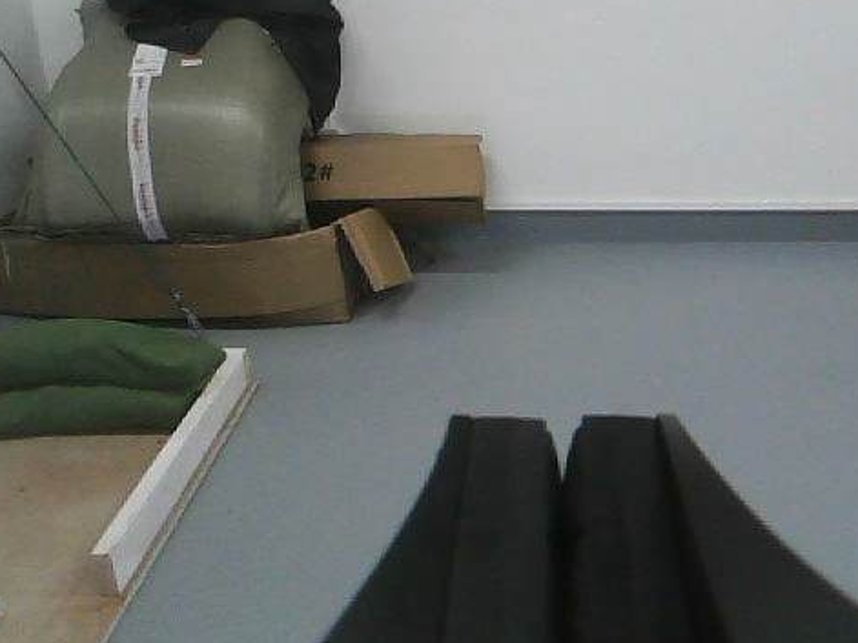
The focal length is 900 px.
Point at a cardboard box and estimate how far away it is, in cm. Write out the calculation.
Position in the image: (419, 179)
Edges: (392, 135), (392, 221)
Size in the image = 221 − 135 = 86 px
Actual size ≈ 23.4 cm
Distance = focal length × actual size ÷ size in the image = 900 × 23.4 ÷ 86 = 244.9 cm
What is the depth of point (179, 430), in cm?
161.9
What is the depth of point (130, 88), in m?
2.092
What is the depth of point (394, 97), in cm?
258.5
